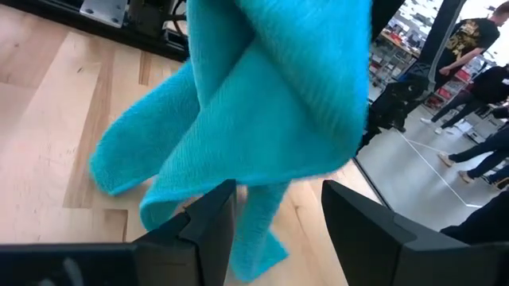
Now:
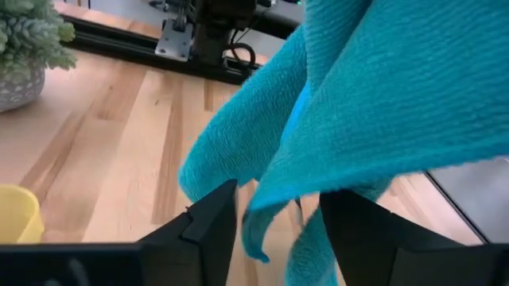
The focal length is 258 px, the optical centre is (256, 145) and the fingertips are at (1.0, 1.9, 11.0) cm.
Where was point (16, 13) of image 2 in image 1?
out of view
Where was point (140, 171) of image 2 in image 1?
[52, 147]
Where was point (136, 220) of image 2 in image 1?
[43, 203]
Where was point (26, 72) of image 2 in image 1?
out of view
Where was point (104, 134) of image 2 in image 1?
[4, 100]
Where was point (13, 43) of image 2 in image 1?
out of view
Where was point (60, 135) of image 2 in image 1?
out of view
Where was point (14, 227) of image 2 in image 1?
out of view
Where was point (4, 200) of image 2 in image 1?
out of view
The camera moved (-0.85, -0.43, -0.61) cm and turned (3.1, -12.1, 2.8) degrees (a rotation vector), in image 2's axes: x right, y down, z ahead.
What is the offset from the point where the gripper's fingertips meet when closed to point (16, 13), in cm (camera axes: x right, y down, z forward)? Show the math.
In image 1: out of view, so can't triangulate
Depth ≈ 19.4 cm
Right of the camera ≈ -18.2 cm
Down from the camera ≈ -10.0 cm
Offset = (right, down, depth) − fingertips = (-18.2, -10.0, 19.4) − (1.0, 1.9, 11.0) = (-19.2, -11.9, 8.4) cm
Between the fingers? no
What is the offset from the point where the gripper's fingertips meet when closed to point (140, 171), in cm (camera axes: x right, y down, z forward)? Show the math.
In image 1: (52, 147)
Lens distortion: small, but the point shifts too little to triangulate reliably
Depth ≈ 24.7 cm
Right of the camera = (x − centre x) × depth / focal length = (140 − 256) × 24.7 / 258 = -11.1 cm
Down from the camera = (y − centre y) × depth / focal length = (171 − 145) × 24.7 / 258 = 2.5 cm
Offset = (right, down, depth) − fingertips = (-11.1, 2.5, 24.7) − (1.0, 1.9, 11.0) = (-12.1, 0.6, 13.7) cm
Between the fingers? no
